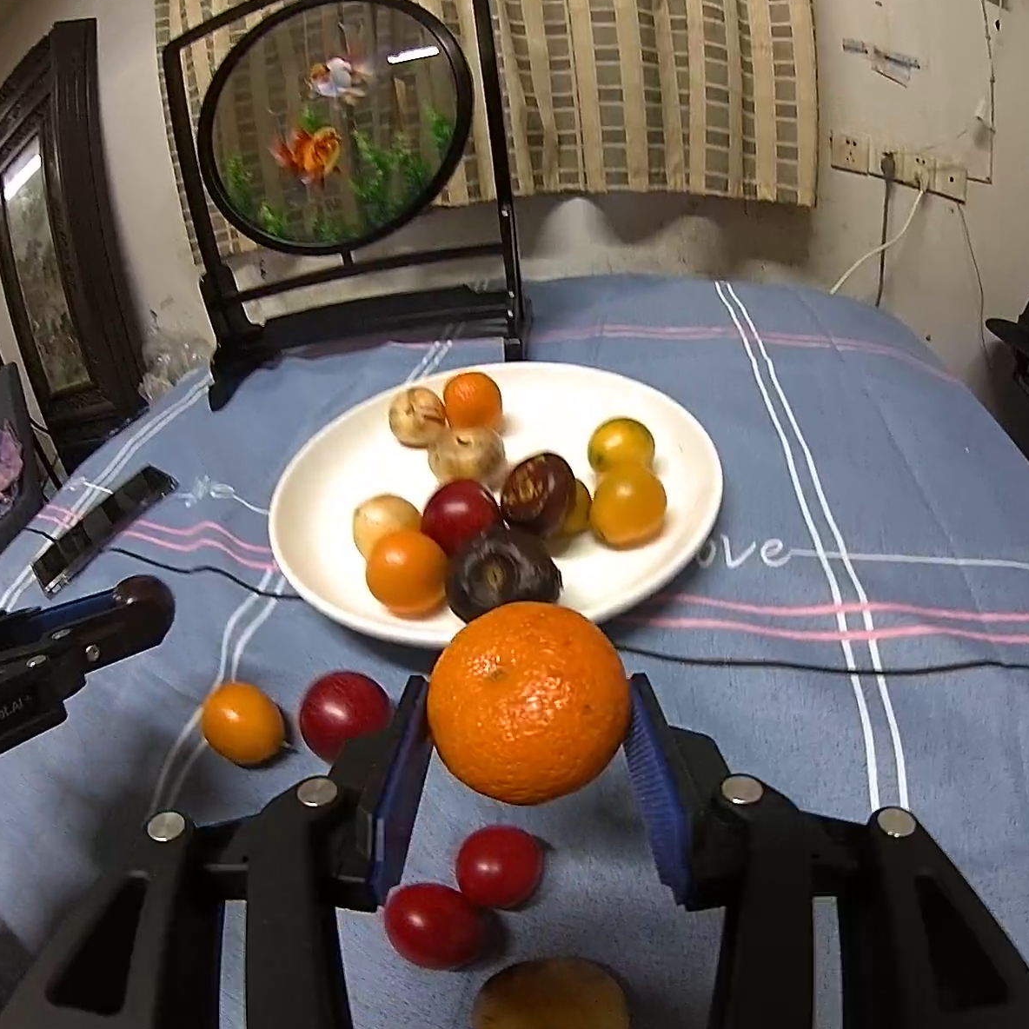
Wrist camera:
range the big orange at (527, 691) to the small red fruit at (343, 707):
117 mm
the big orange at (527, 691) physical width:
41 mm
the big orange at (527, 691) distance from lens:
98 mm
3D distance between the white plate at (555, 404) and the golden round fruit at (560, 1005):
349 mm
